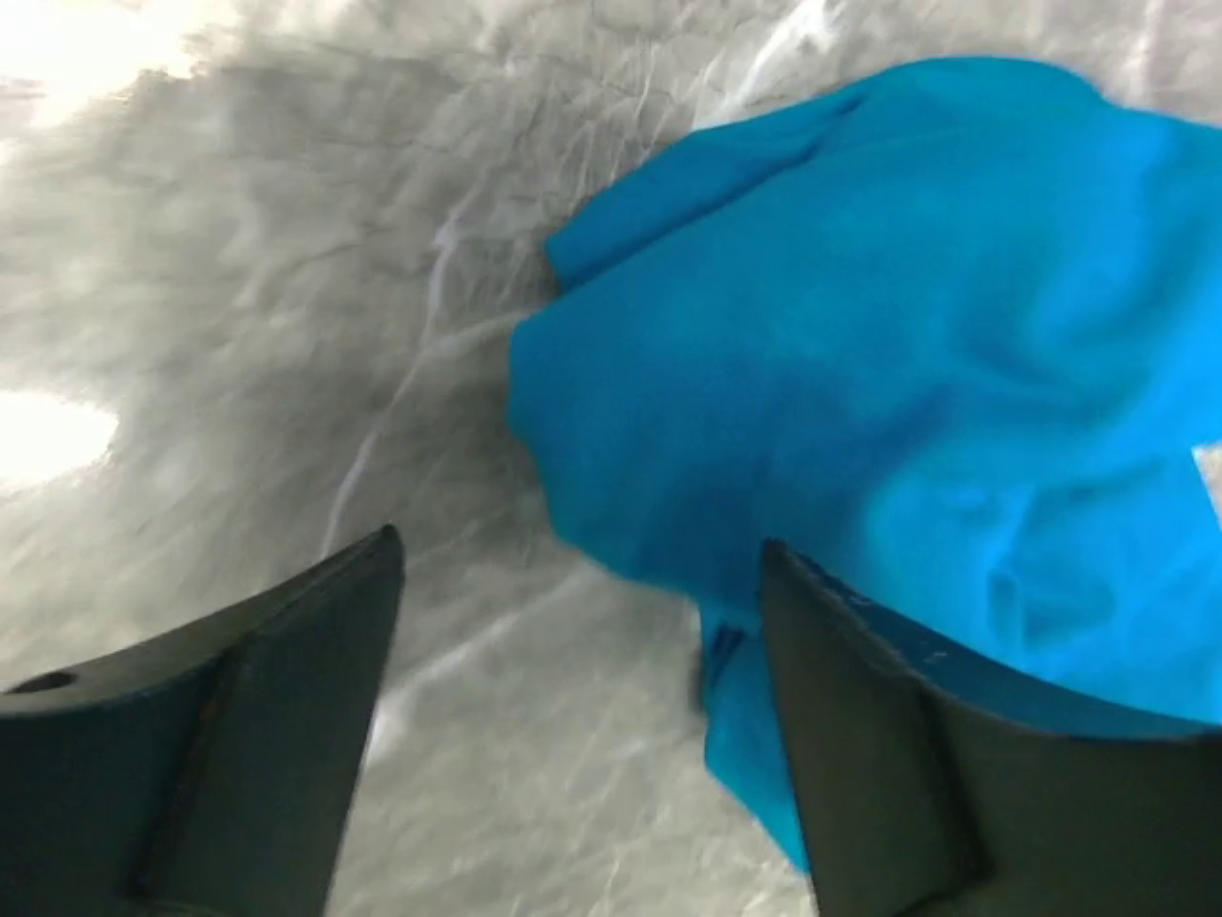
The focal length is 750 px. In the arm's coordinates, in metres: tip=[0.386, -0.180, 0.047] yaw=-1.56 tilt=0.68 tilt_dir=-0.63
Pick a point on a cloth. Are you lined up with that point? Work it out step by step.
Cloth: at (892, 325)
Where the gripper would land if it went straight down: (564, 536)
Offset right in the image ~ 0.053 m
Offset up in the image ~ 0.044 m
Image right, in the arm's axes = (cos(yaw), sin(yaw)) = (cos(-1.56), sin(-1.56)) = (0.011, -1.000)
Image up, in the arm's axes = (-sin(yaw), cos(yaw)) = (1.000, 0.011)
Move = offset right * image right + offset up * image up = 0.053 * (0.011, -1.000) + 0.044 * (1.000, 0.011) = (0.045, -0.053) m
Goal = tip + move = (0.386, -0.180) + (0.045, -0.053) = (0.431, -0.233) m
Length of the move = sqrt(0.045**2 + (-0.053)**2) = 0.070 m
Lined up (within 0.02 m)? 0.070 >= 0.02, so no
